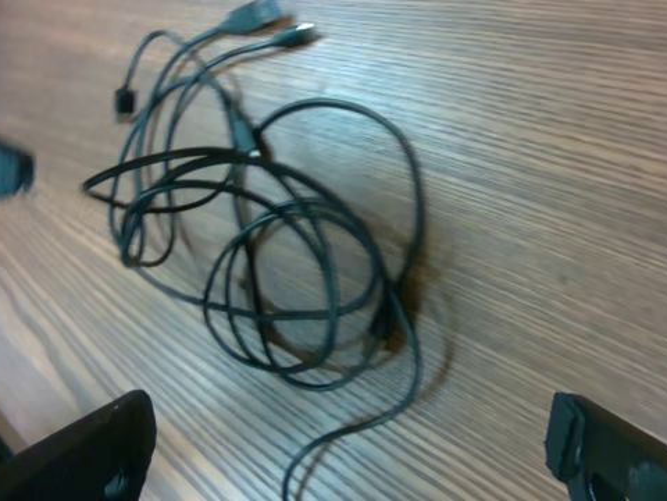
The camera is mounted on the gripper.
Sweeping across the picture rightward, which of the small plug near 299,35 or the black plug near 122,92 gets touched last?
the small plug
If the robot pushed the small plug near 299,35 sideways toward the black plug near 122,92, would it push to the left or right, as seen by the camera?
left
